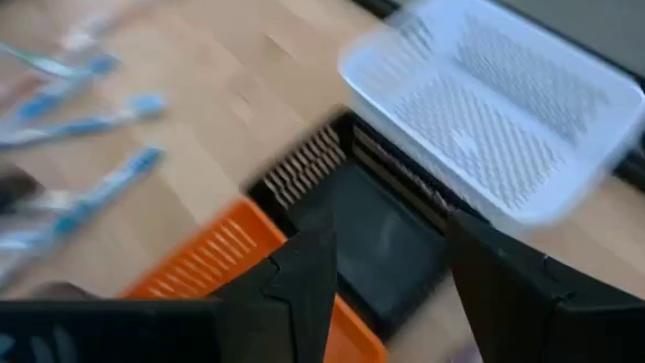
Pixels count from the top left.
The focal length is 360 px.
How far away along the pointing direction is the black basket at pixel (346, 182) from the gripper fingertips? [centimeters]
20.4 cm
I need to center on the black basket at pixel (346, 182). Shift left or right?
left
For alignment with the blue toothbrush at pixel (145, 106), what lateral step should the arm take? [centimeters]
23.8 cm to the left
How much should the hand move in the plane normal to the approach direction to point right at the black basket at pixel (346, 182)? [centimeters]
2.0 cm to the left, then 7.5 cm down
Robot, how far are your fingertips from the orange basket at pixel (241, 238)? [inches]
7.9 in
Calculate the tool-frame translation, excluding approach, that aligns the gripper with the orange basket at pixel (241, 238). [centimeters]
10.0 cm to the left, then 9.6 cm down
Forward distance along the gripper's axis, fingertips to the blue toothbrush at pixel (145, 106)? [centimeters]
28.5 cm
